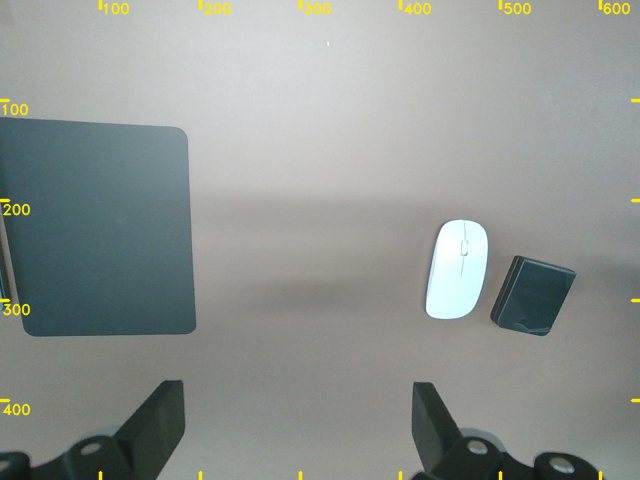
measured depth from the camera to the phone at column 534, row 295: 43.7 centimeters
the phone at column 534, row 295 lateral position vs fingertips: 25.0 centimeters to the right
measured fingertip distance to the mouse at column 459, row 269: 28.2 centimeters
